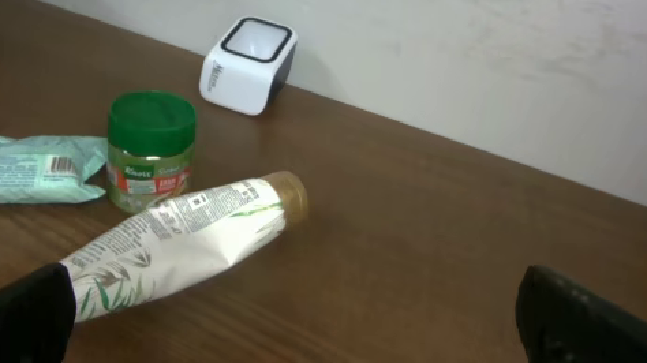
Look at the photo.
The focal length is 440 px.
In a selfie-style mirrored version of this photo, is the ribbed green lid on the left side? no
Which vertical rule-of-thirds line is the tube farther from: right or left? right
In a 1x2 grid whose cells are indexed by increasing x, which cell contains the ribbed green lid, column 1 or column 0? column 0
